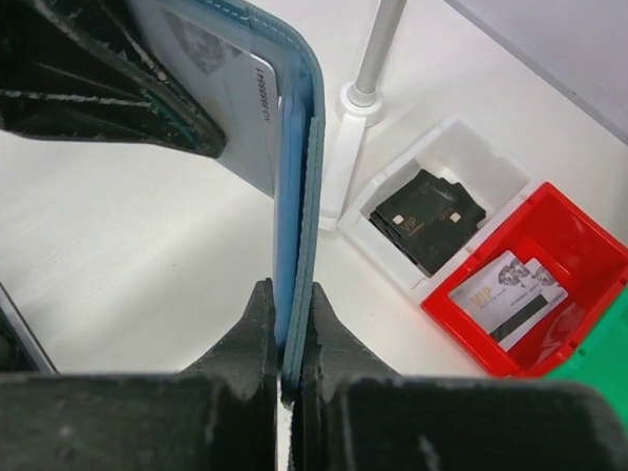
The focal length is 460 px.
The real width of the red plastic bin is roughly 120 mm.
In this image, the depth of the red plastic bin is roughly 494 mm.
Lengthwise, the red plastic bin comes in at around 181 mm.
